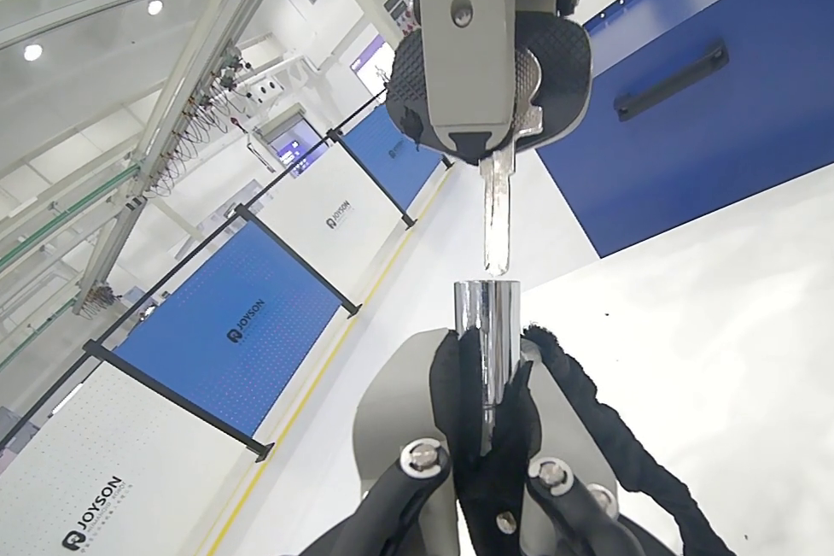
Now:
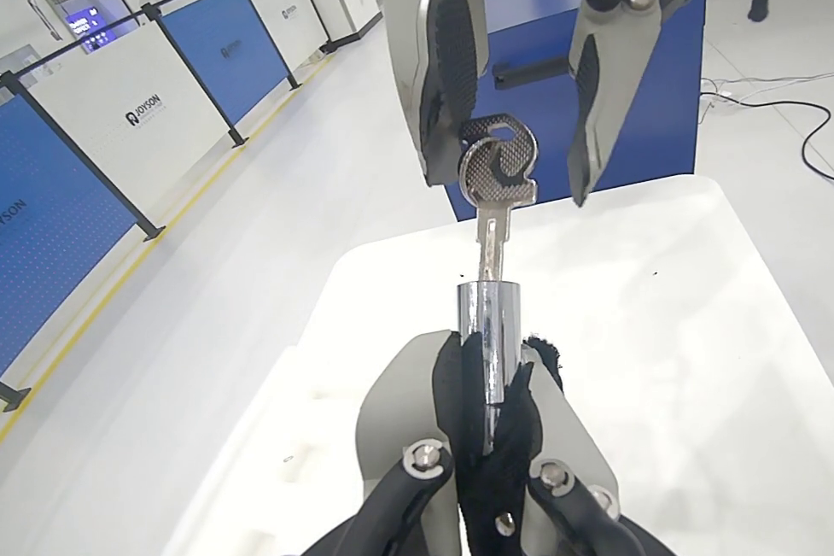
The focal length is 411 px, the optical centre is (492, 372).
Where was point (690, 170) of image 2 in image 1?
out of view
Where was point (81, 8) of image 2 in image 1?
[286, 143]
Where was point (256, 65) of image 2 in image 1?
[416, 157]
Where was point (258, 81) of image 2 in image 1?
[419, 170]
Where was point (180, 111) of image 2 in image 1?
[365, 209]
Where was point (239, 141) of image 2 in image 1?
[410, 223]
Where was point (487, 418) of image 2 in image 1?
moved
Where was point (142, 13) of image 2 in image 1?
[328, 137]
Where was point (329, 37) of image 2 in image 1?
hidden
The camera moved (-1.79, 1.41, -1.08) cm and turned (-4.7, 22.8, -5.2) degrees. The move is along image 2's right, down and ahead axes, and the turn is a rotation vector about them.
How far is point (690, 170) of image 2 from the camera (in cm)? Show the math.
Same point in image 1: out of view, so can't triangulate
Depth by eye ≈ 63.1 cm
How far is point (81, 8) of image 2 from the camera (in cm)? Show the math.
Same point in image 1: (286, 143)
Lens distortion: too large to triangulate
Depth by eye ≈ 296.8 cm
